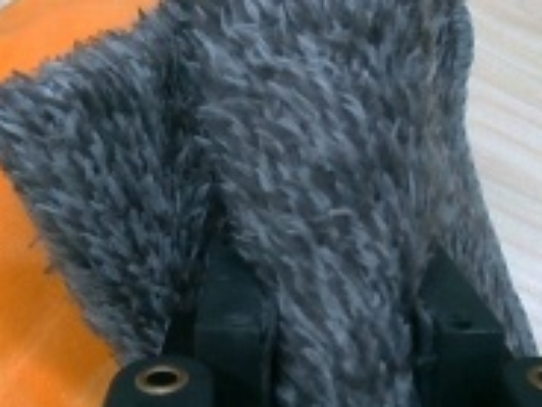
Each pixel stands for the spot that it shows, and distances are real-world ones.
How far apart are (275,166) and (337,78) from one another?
14mm

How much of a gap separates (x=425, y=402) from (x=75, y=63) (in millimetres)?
63

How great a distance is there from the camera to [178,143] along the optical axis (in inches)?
3.57

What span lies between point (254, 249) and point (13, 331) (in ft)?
0.139

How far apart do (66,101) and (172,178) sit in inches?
0.69

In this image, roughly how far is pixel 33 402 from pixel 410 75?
0.238ft

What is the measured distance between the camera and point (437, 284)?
8.4 centimetres

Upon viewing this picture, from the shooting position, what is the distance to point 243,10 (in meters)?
0.085

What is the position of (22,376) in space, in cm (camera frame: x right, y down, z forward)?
(-3.8, 2.6, 9.6)

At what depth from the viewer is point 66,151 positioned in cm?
8.3

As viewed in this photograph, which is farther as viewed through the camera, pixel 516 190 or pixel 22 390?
pixel 516 190

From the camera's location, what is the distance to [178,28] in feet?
0.294

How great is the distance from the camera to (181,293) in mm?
93

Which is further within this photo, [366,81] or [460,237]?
[460,237]

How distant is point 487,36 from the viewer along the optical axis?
255 millimetres

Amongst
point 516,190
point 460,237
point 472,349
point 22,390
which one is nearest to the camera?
point 472,349

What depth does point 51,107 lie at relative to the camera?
0.083m

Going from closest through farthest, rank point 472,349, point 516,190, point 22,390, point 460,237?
1. point 472,349
2. point 22,390
3. point 460,237
4. point 516,190

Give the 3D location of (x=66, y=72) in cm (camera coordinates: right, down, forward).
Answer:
(-2.7, -1.7, 8.5)

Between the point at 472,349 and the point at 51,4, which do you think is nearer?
the point at 472,349

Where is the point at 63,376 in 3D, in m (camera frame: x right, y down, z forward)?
(-0.032, 0.026, 0.096)

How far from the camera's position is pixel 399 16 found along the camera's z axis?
0.280 ft

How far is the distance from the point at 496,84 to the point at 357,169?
0.186 metres
